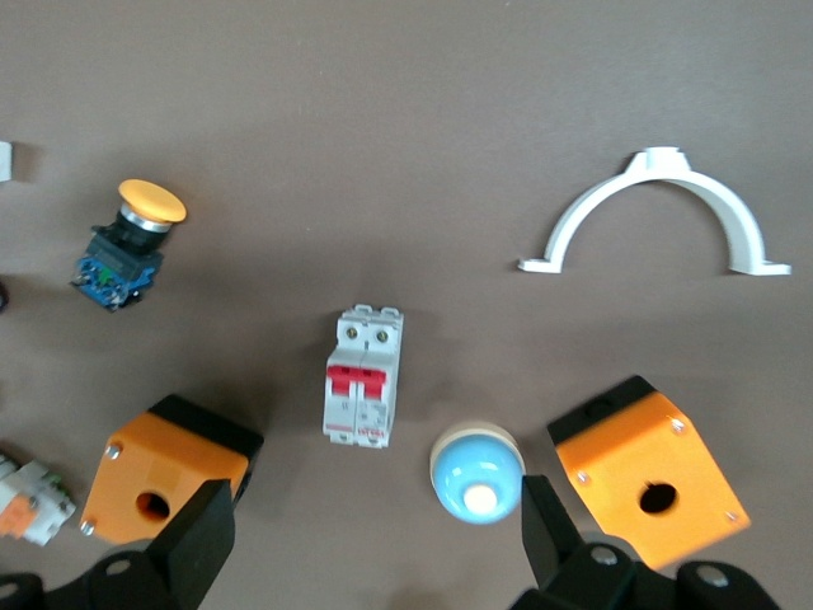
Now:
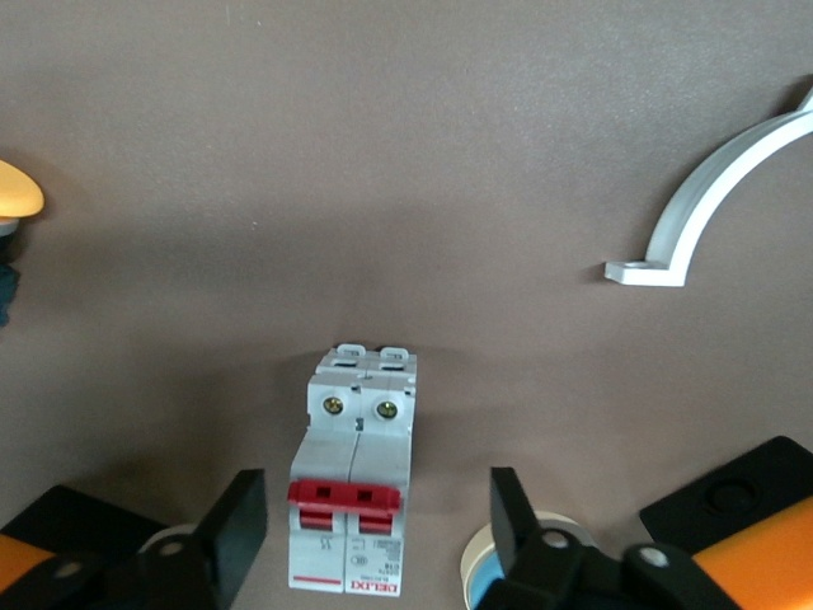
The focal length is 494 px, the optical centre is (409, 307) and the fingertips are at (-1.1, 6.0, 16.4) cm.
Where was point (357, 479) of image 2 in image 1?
[364, 366]
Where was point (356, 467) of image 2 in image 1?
[363, 362]
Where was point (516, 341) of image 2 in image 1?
[465, 307]
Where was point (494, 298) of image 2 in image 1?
[452, 279]
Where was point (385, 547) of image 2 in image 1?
[378, 409]
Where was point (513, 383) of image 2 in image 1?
[463, 333]
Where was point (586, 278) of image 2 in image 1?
[508, 268]
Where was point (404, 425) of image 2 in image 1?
[392, 346]
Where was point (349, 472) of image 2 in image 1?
[360, 363]
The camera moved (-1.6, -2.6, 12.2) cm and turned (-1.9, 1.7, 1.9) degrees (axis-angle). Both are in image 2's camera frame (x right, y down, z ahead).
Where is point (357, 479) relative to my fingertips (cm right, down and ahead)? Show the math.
Same point in image 1: (364, 366)
Lens distortion: small
Corrected for the turn = (364, 366) rotated by (1.9, -1.7, -1.9) degrees = (351, 351)
Disparity in y = 351 - 479 = -128 px
Pixels from centre = 351 - 307 = 44 px
Depth = (focal length * move down - pixels from centre * move ahead) / disparity = (494 * (-2.6) - 44 * 12.2) / (-128) = (-1284.4 - 536.8) / (-128) = -1821.2 / (-128) = 14.2 cm
Right of the camera = (x - centre x) * depth / focal length = (357 - 409) * 14.2 / 494 = -1.5 cm
Down from the camera = (y - centre y) * depth / focal length = (479 - 307) * 14.2 / 494 = 4.9 cm
From the fingertips = (right, down, depth) - fingertips = (-1.5, 4.9, 14.2) - (-1.1, 6.0, 16.4) = (-0.4, -1.1, -2.2) cm
Is that point where the fingertips would close? maybe
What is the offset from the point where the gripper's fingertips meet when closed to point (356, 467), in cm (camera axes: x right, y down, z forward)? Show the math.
Same point in image 1: (363, 362)
Lens distortion: small
Corrected for the turn = (363, 362) rotated by (1.9, -1.7, -1.9) degrees = (350, 347)
Disparity in y = 347 - 467 = -120 px
Pixels from centre = 347 - 307 = 40 px
Depth = (focal length * move down - pixels from centre * move ahead) / disparity = (494 * (-2.6) - 40 * 12.2) / (-120) = (-1284.4 - 488) / (-120) = -1772.4 / (-120) = 14.8 cm
Right of the camera = (x - centre x) * depth / focal length = (356 - 409) * 14.8 / 494 = -1.6 cm
Down from the camera = (y - centre y) * depth / focal length = (467 - 307) * 14.8 / 494 = 4.8 cm
From the fingertips = (right, down, depth) - fingertips = (-1.6, 4.8, 14.8) - (-1.1, 6.0, 16.4) = (-0.5, -1.2, -1.6) cm
Is that point where the fingertips would close? maybe
